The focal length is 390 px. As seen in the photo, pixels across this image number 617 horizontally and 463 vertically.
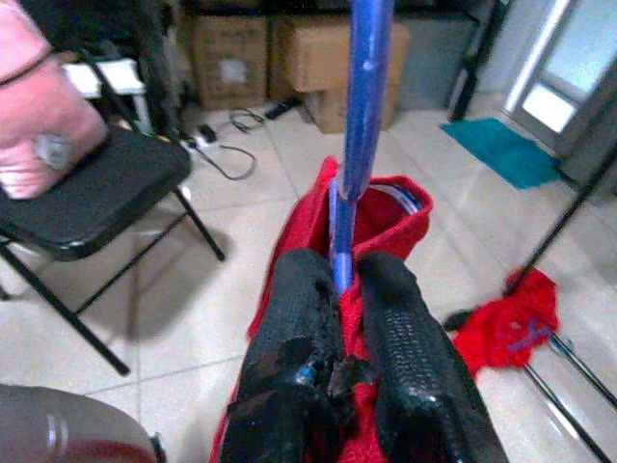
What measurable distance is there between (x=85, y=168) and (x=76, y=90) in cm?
16.4

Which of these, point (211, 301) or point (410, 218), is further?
point (211, 301)

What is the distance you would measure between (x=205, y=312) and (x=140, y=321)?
0.16 meters

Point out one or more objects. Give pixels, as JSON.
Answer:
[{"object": "blue-purple hanger", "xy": [359, 116]}]

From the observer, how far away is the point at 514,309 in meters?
0.98

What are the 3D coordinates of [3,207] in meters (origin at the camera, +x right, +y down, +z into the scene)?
(-0.605, -0.033, 0.764)

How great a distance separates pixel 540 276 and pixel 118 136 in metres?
1.19

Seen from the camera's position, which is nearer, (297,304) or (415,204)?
(297,304)

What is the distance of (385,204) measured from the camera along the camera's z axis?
126mm

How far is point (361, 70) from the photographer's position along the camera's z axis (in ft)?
0.20

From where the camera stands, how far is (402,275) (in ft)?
0.27

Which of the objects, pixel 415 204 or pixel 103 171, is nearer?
pixel 415 204

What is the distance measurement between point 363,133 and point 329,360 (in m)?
0.04

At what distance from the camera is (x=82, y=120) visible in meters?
0.82

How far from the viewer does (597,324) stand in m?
1.03

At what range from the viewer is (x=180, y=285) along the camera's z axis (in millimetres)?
1056

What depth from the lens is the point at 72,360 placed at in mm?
949

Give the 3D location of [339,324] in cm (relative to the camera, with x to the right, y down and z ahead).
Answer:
(0.6, 1.9, 7.3)
